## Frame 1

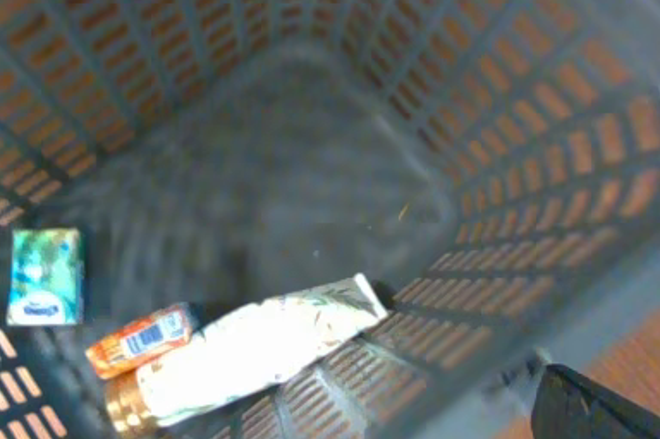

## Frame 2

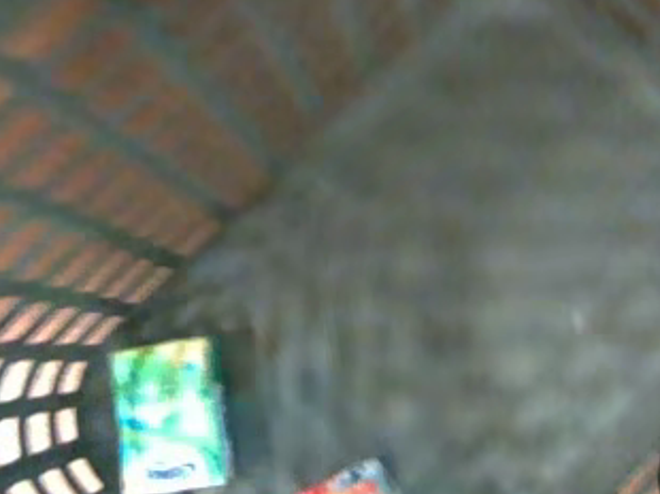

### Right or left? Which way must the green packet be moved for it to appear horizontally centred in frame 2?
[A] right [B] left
A

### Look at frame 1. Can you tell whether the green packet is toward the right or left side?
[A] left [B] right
A

